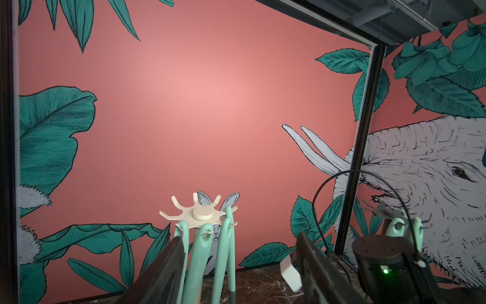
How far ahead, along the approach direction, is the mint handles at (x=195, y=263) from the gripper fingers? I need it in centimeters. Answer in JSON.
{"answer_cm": 5.3}

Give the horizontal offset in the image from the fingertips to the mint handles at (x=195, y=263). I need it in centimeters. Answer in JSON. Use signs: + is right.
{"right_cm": -4.8}

